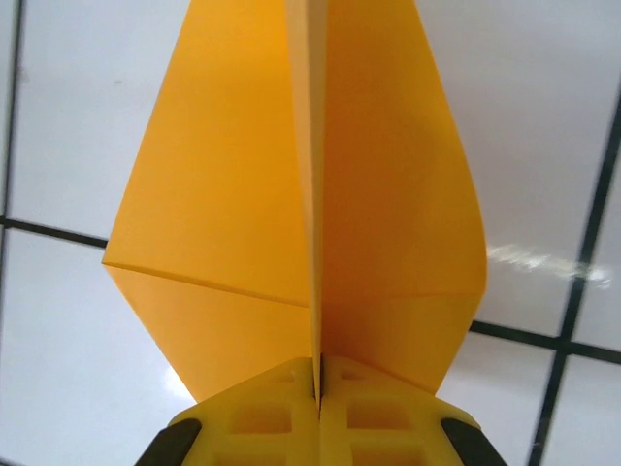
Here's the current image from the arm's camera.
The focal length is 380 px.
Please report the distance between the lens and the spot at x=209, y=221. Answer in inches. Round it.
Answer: ~3 inches
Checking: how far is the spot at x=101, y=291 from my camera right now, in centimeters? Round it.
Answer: ~14 centimeters
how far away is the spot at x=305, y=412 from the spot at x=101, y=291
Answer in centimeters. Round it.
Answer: ~11 centimeters
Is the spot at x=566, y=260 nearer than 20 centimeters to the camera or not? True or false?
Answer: true
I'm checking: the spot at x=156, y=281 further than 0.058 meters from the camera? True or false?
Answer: true
